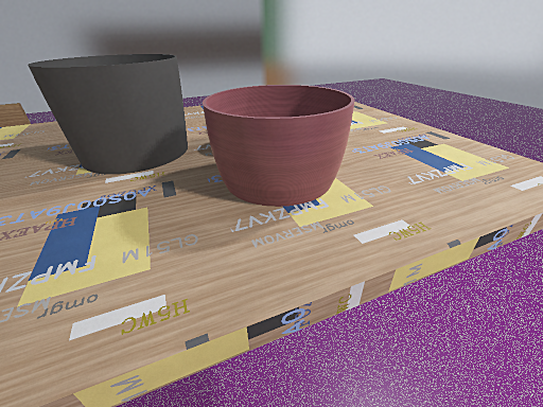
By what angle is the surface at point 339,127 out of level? Around 89°
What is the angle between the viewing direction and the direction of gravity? Around 57°
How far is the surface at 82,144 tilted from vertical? Around 5°
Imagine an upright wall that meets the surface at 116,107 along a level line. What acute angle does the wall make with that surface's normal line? Around 86°
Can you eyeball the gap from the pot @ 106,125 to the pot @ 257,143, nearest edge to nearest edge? Around 67 millimeters
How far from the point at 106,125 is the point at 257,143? Around 183 millimeters
